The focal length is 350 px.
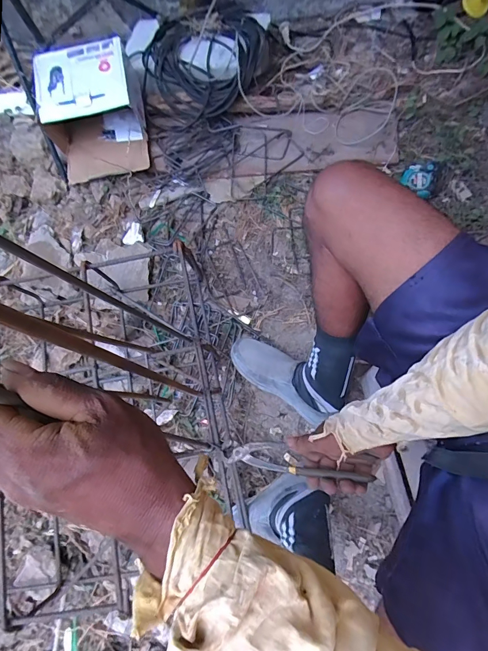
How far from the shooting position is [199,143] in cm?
93.6

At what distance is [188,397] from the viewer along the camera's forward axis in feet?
2.626

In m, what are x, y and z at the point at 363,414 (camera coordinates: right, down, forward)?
(0.146, 0.109, 0.430)

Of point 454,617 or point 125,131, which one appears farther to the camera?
point 125,131

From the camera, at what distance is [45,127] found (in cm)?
86.3

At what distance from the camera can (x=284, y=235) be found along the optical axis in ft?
2.854

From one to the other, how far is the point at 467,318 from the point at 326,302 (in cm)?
19.9

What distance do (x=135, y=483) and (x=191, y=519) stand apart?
0.037 metres

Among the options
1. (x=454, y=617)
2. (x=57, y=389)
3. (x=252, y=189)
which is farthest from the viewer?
(x=252, y=189)

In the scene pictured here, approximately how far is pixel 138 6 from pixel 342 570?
1.466 meters

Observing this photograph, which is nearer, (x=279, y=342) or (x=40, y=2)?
(x=279, y=342)

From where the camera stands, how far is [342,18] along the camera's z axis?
3.305 ft

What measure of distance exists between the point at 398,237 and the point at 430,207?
0.179ft

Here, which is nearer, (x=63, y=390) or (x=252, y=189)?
(x=63, y=390)

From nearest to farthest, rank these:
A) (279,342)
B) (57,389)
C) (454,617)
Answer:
(57,389)
(454,617)
(279,342)

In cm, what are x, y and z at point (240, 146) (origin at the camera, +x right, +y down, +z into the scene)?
(-1.0, -48.1, 94.6)

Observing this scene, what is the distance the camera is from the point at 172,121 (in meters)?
0.953

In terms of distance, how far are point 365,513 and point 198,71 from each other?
3.720 ft

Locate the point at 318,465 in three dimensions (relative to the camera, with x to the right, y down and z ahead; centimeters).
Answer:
(10.4, 19.5, 49.2)

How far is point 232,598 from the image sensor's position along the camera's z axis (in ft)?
0.572

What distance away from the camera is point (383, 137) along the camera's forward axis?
0.887 m

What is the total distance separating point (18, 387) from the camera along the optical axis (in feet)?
0.666

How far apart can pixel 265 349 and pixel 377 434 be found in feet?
1.172
